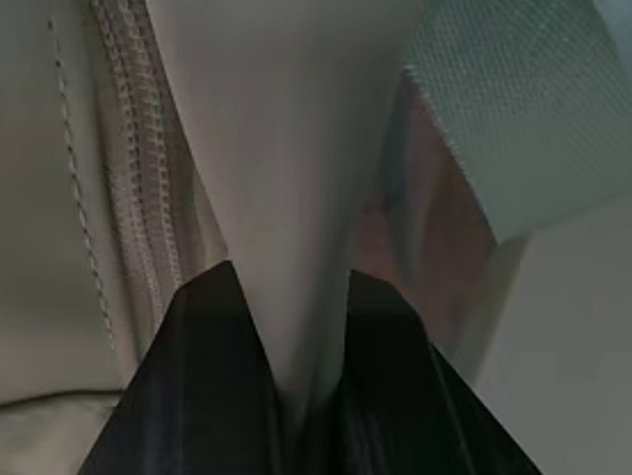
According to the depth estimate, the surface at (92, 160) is 9.9 cm from the camera.
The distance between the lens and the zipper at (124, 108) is 9.5 cm.
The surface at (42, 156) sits 10.0 cm from the camera.
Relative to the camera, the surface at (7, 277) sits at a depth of 11.1 cm.
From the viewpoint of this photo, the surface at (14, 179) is 10.2 cm away.
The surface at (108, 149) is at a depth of 9.8 cm.
